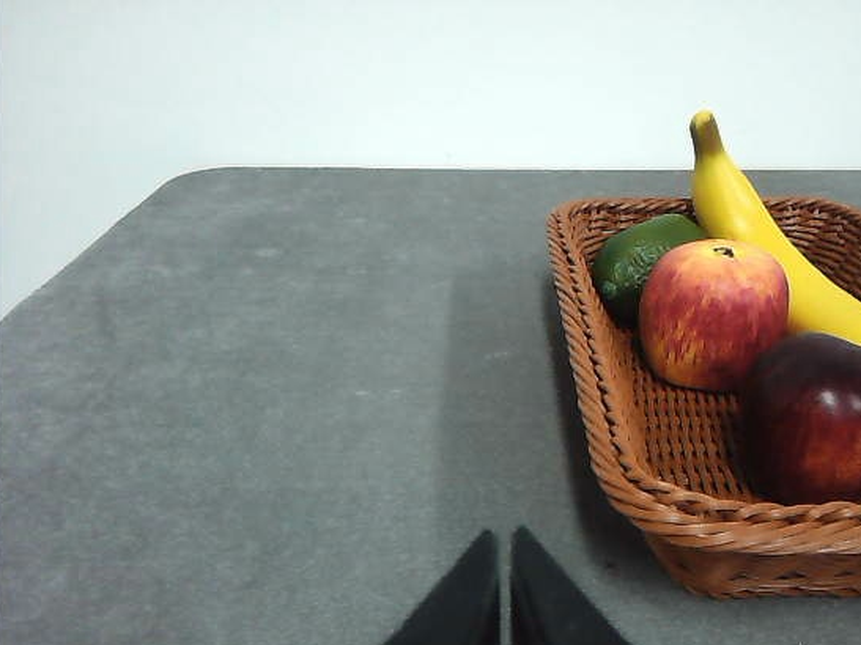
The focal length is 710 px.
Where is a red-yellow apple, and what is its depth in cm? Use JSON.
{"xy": [712, 313], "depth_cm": 32.4}
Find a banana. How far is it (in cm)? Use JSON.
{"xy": [731, 211], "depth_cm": 39.9}
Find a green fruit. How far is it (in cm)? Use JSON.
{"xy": [622, 266], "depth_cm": 39.0}
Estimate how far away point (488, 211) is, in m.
0.607
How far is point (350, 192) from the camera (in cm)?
63.9
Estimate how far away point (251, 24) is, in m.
0.623
